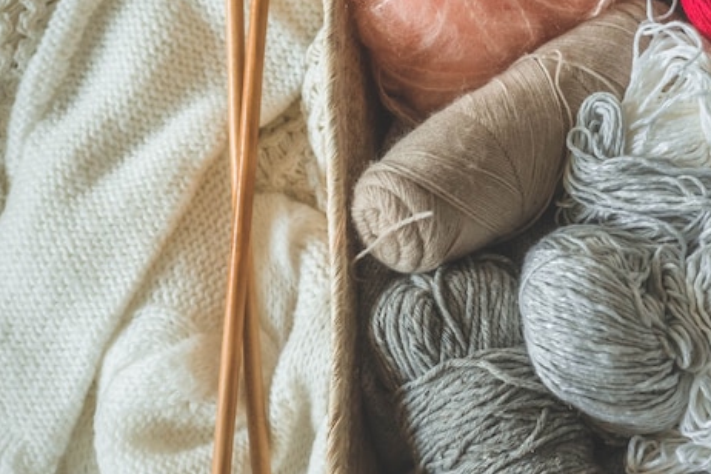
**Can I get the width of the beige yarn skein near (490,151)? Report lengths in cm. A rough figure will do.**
5 cm.

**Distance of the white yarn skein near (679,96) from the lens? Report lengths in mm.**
596 mm.

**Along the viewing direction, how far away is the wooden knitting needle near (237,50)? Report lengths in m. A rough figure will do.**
0.65 m.

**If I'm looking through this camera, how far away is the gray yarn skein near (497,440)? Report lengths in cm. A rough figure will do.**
58 cm.

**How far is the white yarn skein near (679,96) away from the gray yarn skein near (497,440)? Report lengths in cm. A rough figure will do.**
15 cm.

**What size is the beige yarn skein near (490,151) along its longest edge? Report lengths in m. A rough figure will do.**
0.14 m.

